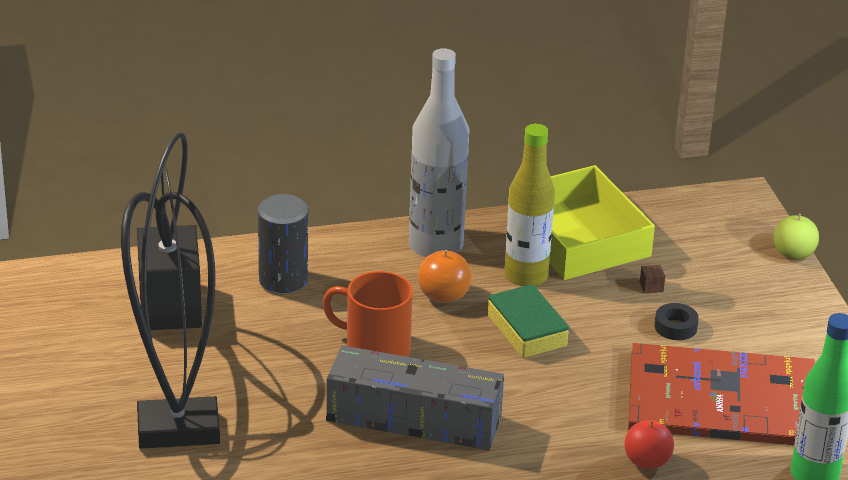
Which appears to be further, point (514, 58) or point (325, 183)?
point (514, 58)

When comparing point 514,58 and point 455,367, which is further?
point 514,58

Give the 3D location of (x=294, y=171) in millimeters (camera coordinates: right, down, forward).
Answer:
(-284, -150, 4913)

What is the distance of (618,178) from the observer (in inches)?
194.14

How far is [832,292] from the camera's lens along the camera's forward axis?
3.026 m

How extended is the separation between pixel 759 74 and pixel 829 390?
9.114 ft

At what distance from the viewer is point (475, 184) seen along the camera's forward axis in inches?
192.67

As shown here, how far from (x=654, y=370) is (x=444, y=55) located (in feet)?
1.610

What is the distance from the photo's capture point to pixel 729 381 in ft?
9.316

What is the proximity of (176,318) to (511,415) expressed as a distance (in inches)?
18.07

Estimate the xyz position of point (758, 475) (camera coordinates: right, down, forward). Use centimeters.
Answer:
(40.6, 28.6, 271.4)

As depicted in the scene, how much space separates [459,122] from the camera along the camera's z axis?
2.959 m

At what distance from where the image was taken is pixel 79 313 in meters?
2.935

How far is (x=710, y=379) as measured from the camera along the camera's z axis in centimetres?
284.2

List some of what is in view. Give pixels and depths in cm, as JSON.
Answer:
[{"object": "book", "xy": [718, 392], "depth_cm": 282.1}, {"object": "bin", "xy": [595, 225], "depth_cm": 313.3}]

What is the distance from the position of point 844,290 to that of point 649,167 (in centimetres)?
57.5

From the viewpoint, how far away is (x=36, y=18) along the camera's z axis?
213.53 inches

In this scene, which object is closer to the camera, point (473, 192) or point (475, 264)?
point (475, 264)
